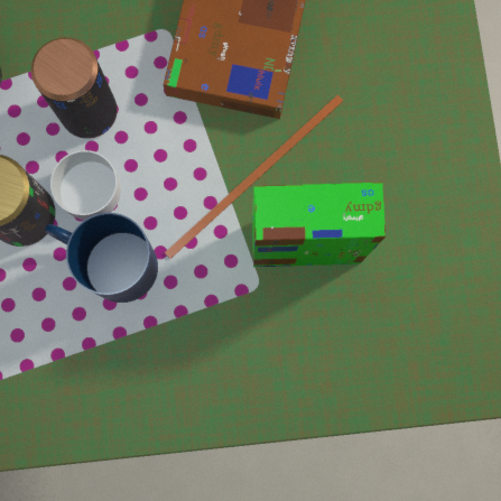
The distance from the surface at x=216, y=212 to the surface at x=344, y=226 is 19.9 centimetres.
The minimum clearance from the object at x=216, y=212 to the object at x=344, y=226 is 3.1 centimetres.
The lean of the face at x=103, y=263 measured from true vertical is 90 degrees.
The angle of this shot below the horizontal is 80 degrees.
